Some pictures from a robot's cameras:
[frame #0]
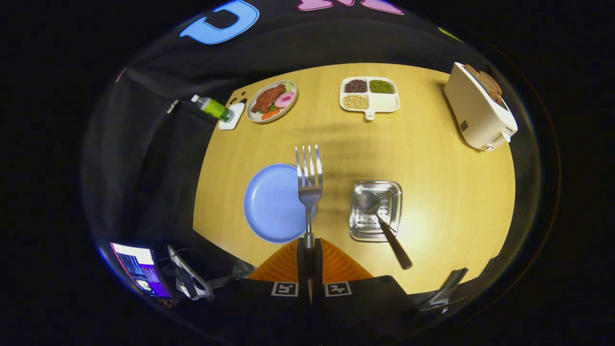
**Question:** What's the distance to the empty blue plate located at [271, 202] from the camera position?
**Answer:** About 389mm.

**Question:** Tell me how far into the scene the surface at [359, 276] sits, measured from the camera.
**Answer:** Its depth is about 75mm.

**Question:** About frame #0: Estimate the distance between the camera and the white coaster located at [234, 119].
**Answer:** That's 553mm.

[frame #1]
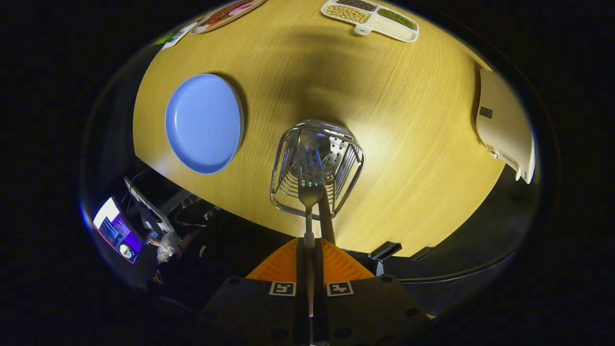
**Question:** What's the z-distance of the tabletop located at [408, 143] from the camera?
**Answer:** It's 198mm away.

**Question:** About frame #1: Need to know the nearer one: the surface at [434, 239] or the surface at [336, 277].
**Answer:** The surface at [336, 277] is closer to the camera.

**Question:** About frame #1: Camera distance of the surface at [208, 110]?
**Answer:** Its depth is about 207mm.

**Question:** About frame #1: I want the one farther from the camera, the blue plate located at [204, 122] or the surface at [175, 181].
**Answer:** Probably the surface at [175, 181].

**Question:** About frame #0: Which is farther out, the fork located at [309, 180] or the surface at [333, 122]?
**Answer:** the surface at [333, 122]

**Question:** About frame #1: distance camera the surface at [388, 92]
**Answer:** About 164mm.

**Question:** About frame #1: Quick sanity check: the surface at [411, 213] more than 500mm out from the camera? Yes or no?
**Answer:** no

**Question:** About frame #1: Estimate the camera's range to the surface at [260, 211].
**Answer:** Looks like 317mm.

